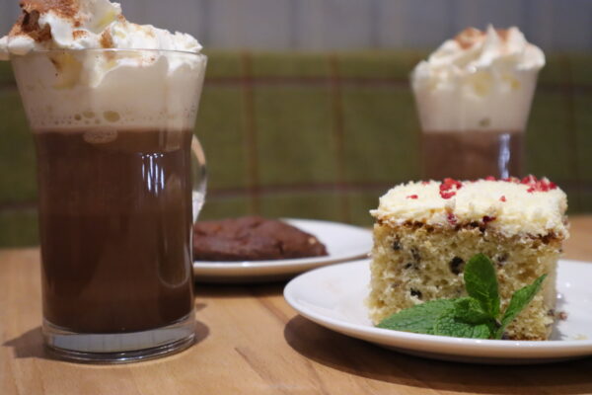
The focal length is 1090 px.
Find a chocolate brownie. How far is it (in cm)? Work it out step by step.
Location: (253, 240)
Edge pixels: (193, 238), (324, 245)
Apparent size = sqrt((324 - 193)^2 + (245 - 238)^2) = 131 px
Real size ≈ 7.4 cm
Depth = focal length * real size / apparent size = 1090 * 7.4 / 131 = 61.6 cm
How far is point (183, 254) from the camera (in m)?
0.474
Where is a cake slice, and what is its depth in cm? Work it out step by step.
Location: (462, 233)
Edge pixels: (373, 249), (566, 235)
Apparent size = sqrt((566 - 373)^2 + (249 - 235)^2) = 194 px
Real size ≈ 8.7 cm
Depth = focal length * real size / apparent size = 1090 * 8.7 / 194 = 48.9 cm
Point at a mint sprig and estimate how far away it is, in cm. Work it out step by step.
Location: (469, 307)
Edge pixels: (380, 327), (542, 283)
Apparent size = sqrt((542 - 380)^2 + (327 - 283)^2) = 168 px
Real size ≈ 6.9 cm
Depth = focal length * real size / apparent size = 1090 * 6.9 / 168 = 44.8 cm
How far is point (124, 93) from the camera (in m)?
0.442
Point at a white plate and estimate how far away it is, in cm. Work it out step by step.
Location: (284, 269)
Edge pixels: (195, 278), (371, 235)
Apparent size = sqrt((371 - 195)^2 + (278 - 235)^2) = 181 px
Real size ≈ 9.8 cm
Depth = focal length * real size / apparent size = 1090 * 9.8 / 181 = 59.0 cm
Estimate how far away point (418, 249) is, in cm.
49.1
